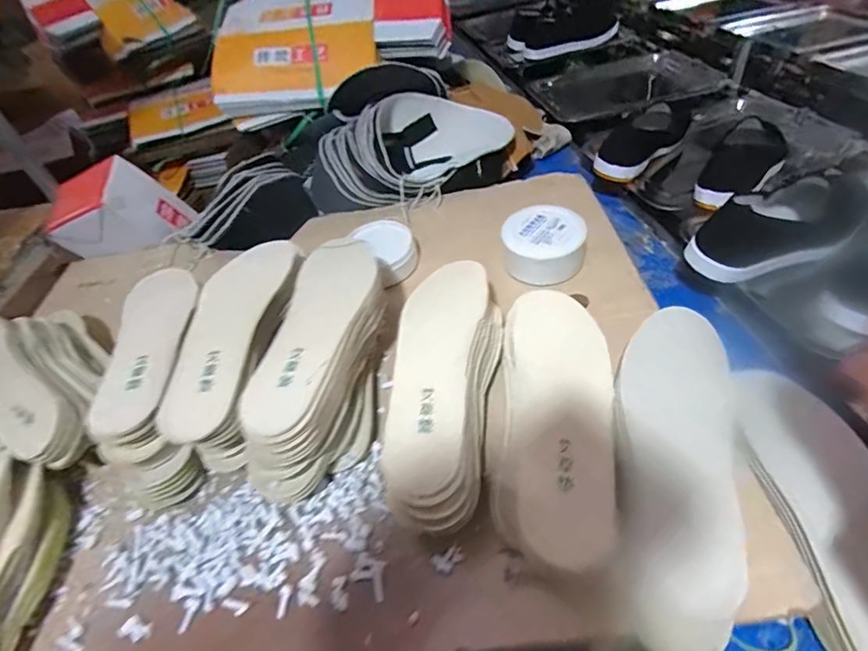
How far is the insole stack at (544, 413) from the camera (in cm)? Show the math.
Edges: (548, 290), (553, 569)
True size ≈ 25.6 cm
Size in pixels = √((553 − 548)² + (569 − 290)²) = 279 px
Focal length ≈ 440 px
Distance from the camera = focal length × true size / size in pixels = 440 × 25.6 / 279 = 40.4 cm
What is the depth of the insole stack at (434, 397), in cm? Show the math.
Edges: (463, 260), (423, 533)
True size ≈ 27.1 cm
Size in pixels = √((463 − 423)² + (533 − 260)²) = 276 px
Distance from the camera = focal length × true size / size in pixels = 440 × 27.1 / 276 = 43.2 cm
